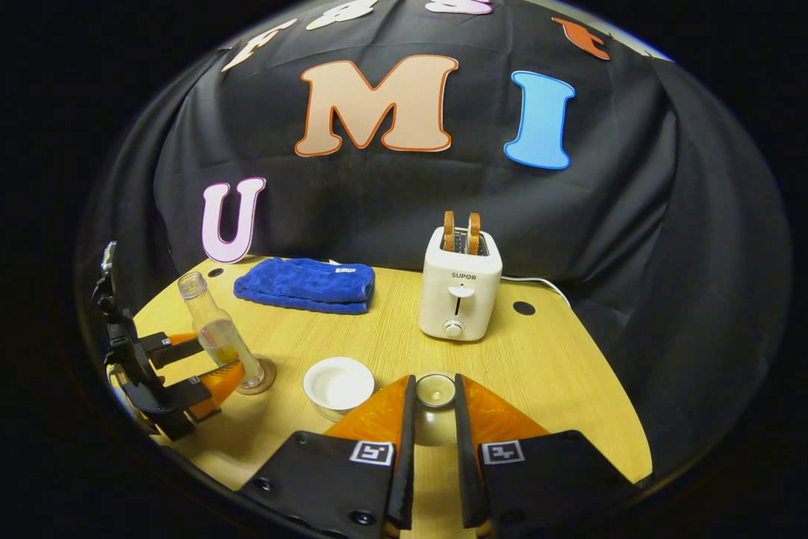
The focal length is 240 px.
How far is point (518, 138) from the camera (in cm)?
43.3
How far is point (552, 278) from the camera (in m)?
0.590
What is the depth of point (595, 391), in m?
0.296
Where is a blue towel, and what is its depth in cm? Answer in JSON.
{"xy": [298, 283], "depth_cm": 46.4}
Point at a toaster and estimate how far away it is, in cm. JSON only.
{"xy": [461, 274], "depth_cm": 34.1}
